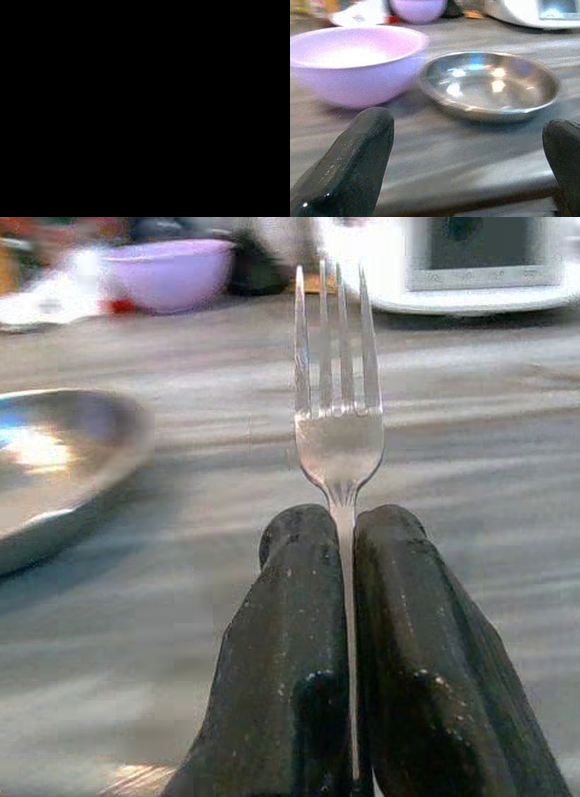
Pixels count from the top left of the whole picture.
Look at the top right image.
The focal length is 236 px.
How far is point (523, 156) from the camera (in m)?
0.21
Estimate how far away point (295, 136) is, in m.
0.22
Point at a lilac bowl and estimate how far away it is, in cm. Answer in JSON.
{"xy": [350, 60], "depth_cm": 29.7}
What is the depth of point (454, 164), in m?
0.20
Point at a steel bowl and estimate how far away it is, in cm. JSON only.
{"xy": [488, 83], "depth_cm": 30.7}
